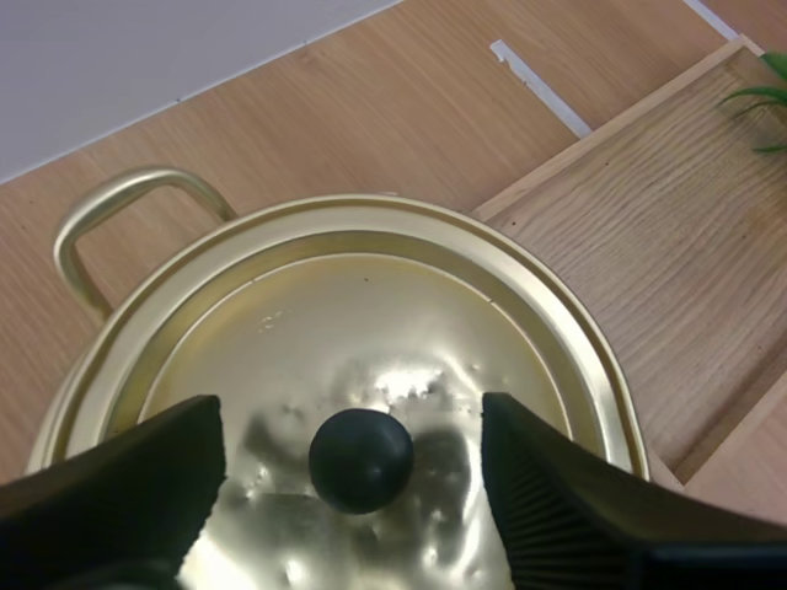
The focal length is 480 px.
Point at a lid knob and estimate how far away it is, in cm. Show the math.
Location: (362, 459)
Edge pixels: (361, 408), (361, 514)
Size in pixels = 514 - 408 = 106 px
Physical size ≈ 2.7 cm
Depth = focal length * physical size / size in pixels = 480 * 2.7 / 106 = 12.2 cm
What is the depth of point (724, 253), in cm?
26.6
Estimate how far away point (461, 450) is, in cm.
14.1
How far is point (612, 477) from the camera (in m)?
0.073
